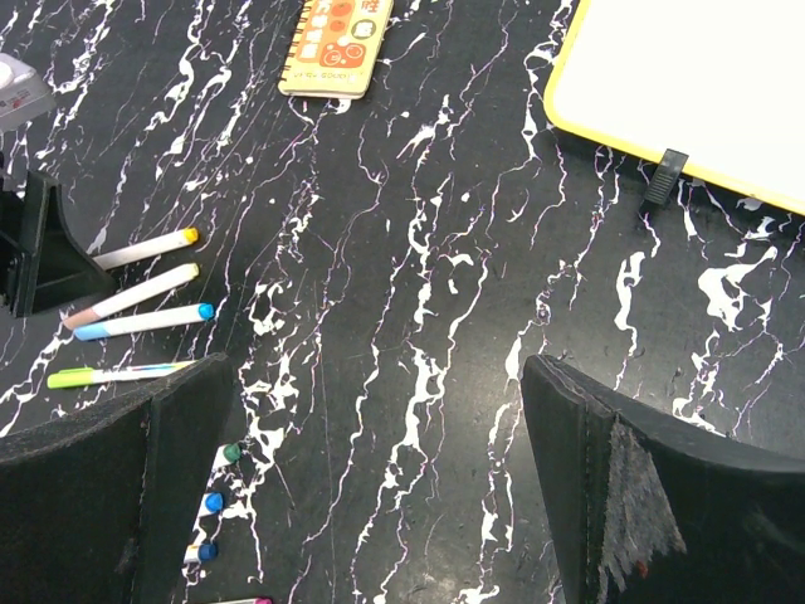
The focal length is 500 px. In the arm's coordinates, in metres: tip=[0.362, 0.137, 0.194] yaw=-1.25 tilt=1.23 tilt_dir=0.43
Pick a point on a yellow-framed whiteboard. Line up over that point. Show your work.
Yellow-framed whiteboard: at (699, 78)
Spot straight below the gripper: (462, 422)
Gap right in the picture ≈ 0.153 m
Gap up in the picture ≈ 0.180 m
Picture right, in the arm's axes = (cos(yaw), sin(yaw)) = (cos(-1.25), sin(-1.25)) = (0.315, -0.949)
Picture up, in the arm's axes = (-sin(yaw), cos(yaw)) = (0.949, 0.315)
Move = gap right * picture right + gap up * picture up = 0.153 * (0.315, -0.949) + 0.180 * (0.949, 0.315) = (0.219, -0.088) m
Goal = tip + move = (0.362, 0.137) + (0.219, -0.088) = (0.581, 0.049) m
Length of the move = sqrt(0.219^2 + (-0.088)^2) = 0.236 m
Lined up before moving (within 0.02 m)? 0.236 >= 0.02, so no
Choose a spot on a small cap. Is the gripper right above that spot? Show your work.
Small cap: at (214, 502)
Spot straight below the gripper: (462, 422)
Gap right in the picture ≈ -0.168 m
Gap up in the picture ≈ -0.049 m
Picture right, in the arm's axes = (cos(yaw), sin(yaw)) = (cos(-1.25), sin(-1.25)) = (0.315, -0.949)
Picture up, in the arm's axes = (-sin(yaw), cos(yaw)) = (0.949, 0.315)
Move = gap right * picture right + gap up * picture up = -0.168 * (0.315, -0.949) + (-0.049) * (0.949, 0.315) = (-0.099, 0.144) m
Goal = tip + move = (0.362, 0.137) + (-0.099, 0.144) = (0.263, 0.281) m
Length of the move = sqrt((-0.099)^2 + 0.144^2) = 0.175 m
Lined up (within 0.02 m)? 0.175 >= 0.02, so no
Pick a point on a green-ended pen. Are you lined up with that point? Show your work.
Green-ended pen: at (68, 378)
Spot straight below the gripper: (462, 422)
Gap right in the picture ≈ -0.307 m
Gap up in the picture ≈ 0.041 m
Picture right, in the arm's axes = (cos(yaw), sin(yaw)) = (cos(-1.25), sin(-1.25)) = (0.315, -0.949)
Picture up, in the arm's axes = (-sin(yaw), cos(yaw)) = (0.949, 0.315)
Move = gap right * picture right + gap up * picture up = -0.307 * (0.315, -0.949) + 0.041 * (0.949, 0.315) = (-0.058, 0.304) m
Goal = tip + move = (0.362, 0.137) + (-0.058, 0.304) = (0.304, 0.441) m
Length of the move = sqrt((-0.058)^2 + 0.304^2) = 0.309 m
Lined up (within 0.02 m)? 0.309 >= 0.02, so no
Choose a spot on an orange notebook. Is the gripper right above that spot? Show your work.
Orange notebook: at (333, 50)
Spot straight below the gripper: (462, 422)
Gap right in the picture ≈ -0.091 m
Gap up in the picture ≈ 0.302 m
Picture right, in the arm's axes = (cos(yaw), sin(yaw)) = (cos(-1.25), sin(-1.25)) = (0.315, -0.949)
Picture up, in the arm's axes = (-sin(yaw), cos(yaw)) = (0.949, 0.315)
Move = gap right * picture right + gap up * picture up = -0.091 * (0.315, -0.949) + 0.302 * (0.949, 0.315) = (0.258, 0.181) m
Goal = tip + move = (0.362, 0.137) + (0.258, 0.181) = (0.620, 0.318) m
Length of the move = sqrt(0.258^2 + 0.181^2) = 0.315 m
Lined up (within 0.02 m)? 0.315 >= 0.02, so no
